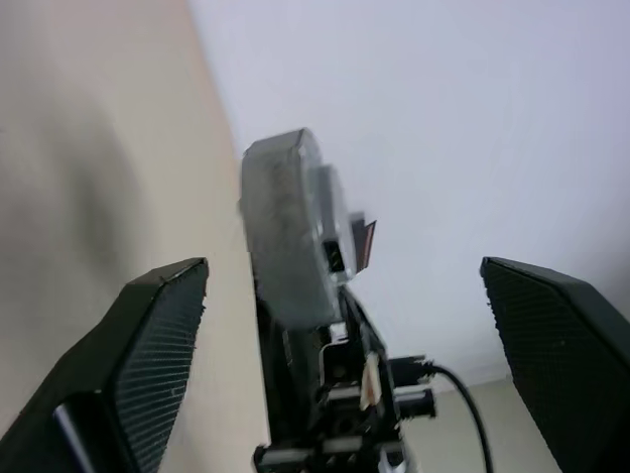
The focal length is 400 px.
<question>In terms of distance to the camera, which is greater: the point at x=305, y=202 or the point at x=141, y=438?</question>
<answer>The point at x=305, y=202</answer>
<question>The point at x=268, y=156 is how far from the camera in centimeters?</question>
<answer>About 9.7 centimeters</answer>
<question>At what distance from the camera does the point at x=293, y=224 appear in centimeters?</question>
<answer>About 9.6 centimeters</answer>
<question>How far back from the lens is the point at x=509, y=317 in centimeters?</question>
<answer>About 9.1 centimeters</answer>
<question>What distance separates the point at x=533, y=372 from the camera in centimeters?</question>
<answer>About 8.0 centimeters</answer>
